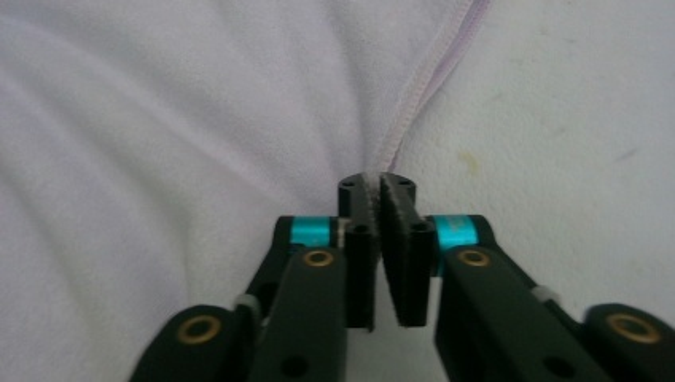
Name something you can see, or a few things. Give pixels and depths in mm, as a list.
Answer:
- towel (198, 120): 152 mm

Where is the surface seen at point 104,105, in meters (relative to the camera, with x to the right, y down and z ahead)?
(-0.113, -0.041, 0.166)

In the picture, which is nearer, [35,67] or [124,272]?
[124,272]

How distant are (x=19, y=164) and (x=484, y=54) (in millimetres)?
215

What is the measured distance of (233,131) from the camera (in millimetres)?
142

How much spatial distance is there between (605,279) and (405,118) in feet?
0.284

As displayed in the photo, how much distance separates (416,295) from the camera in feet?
0.259

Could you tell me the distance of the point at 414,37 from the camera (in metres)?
0.159

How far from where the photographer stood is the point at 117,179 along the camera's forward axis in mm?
142

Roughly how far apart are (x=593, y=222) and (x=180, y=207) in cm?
14.3

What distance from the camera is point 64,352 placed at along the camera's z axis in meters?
0.121

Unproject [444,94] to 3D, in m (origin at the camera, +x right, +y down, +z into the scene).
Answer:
(0.045, -0.040, 0.144)

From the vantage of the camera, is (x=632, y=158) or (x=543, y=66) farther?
(x=543, y=66)

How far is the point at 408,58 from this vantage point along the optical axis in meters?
0.154

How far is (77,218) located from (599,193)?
0.199 metres

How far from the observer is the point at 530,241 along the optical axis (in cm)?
11.5

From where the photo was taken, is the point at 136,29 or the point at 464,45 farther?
the point at 136,29

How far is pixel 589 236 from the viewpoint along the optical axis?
113mm
